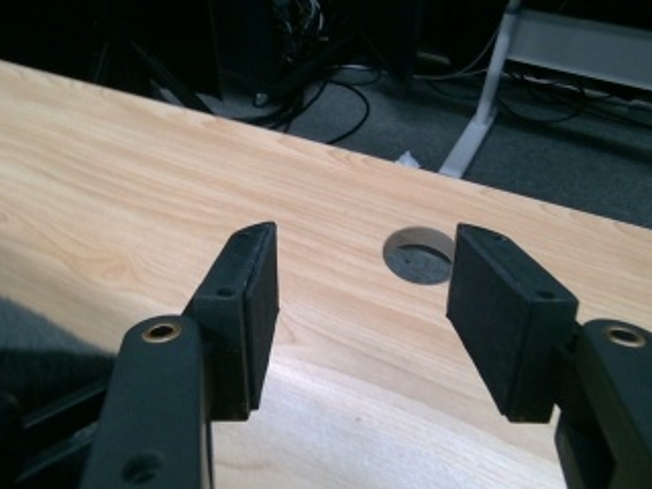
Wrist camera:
how far is it the spot at pixel column 265, row 164 to the spot at pixel column 278, row 70
1) 3.89 m
2) 1.31 m
3) 6.71 m
4) 2.25 m
2
Let me know how far beyond the spot at pixel column 593, row 292 the spot at pixel column 278, row 70 sits along the viewing direction.
1) 2.26 m
2) 0.72 m
3) 1.27 m
4) 4.02 m
3
What's the depth to the spot at pixel column 265, row 164?
1) 0.22 m
2) 0.09 m
3) 0.35 m
4) 0.14 m
3
Of the spot at pixel column 406, row 231 and the spot at pixel column 255, row 302, which is a longer way from the camera?
1) the spot at pixel column 255, row 302
2) the spot at pixel column 406, row 231
2
At what distance from the camera does the spot at pixel column 147, row 94 appear?
1) 1.47 m
2) 2.16 m
1
Could you check if the spot at pixel column 644, row 324 is closer to the camera than 0.5 m?
1) No
2) Yes
2
how far apart the spot at pixel column 147, row 94 and the spot at pixel column 255, row 302
1) 1.59 m
2) 6.78 m
3) 14.03 m
4) 3.28 m
1
